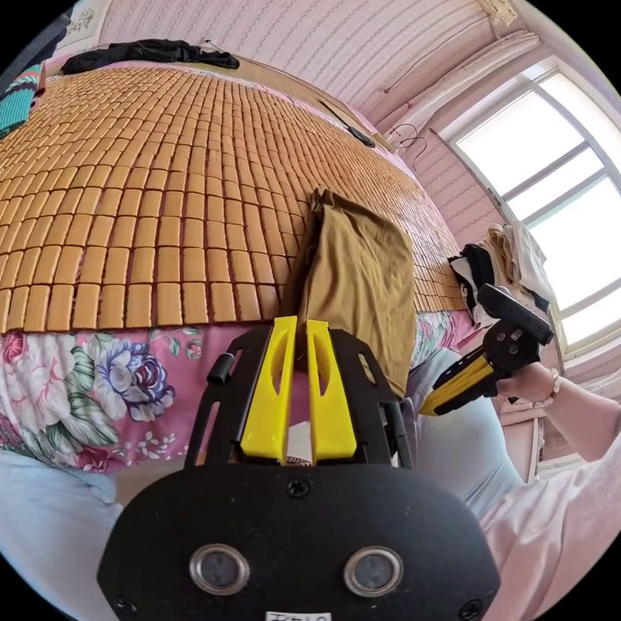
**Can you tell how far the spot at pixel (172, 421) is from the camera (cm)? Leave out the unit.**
14.2

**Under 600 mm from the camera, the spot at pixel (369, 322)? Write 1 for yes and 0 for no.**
1

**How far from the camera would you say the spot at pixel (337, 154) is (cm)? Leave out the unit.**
56.0

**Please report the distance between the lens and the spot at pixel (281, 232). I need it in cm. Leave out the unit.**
28.7

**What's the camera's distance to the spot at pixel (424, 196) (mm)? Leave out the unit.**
1097

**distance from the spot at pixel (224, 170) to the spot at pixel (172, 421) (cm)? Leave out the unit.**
32.6

